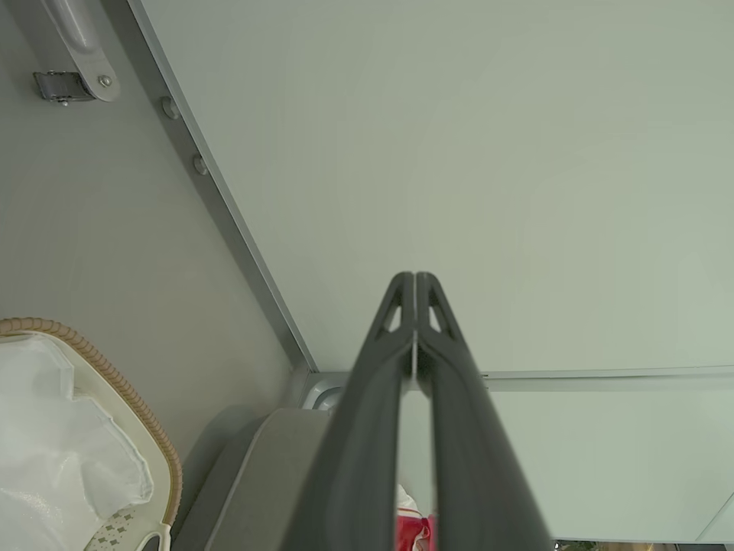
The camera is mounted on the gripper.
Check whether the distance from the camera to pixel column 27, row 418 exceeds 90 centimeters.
No
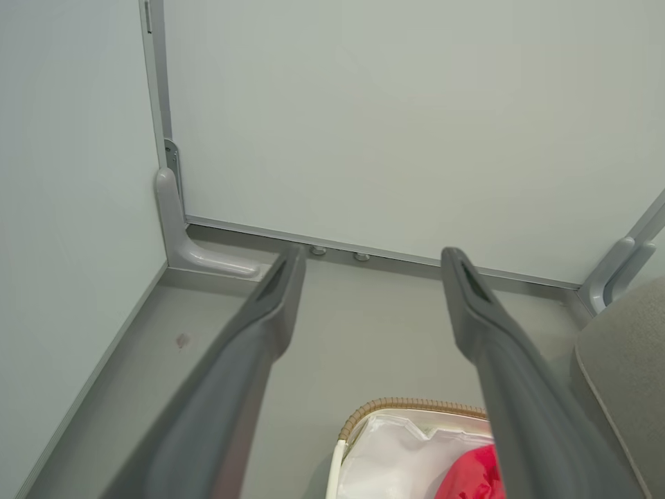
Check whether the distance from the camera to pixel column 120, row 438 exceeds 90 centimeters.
No
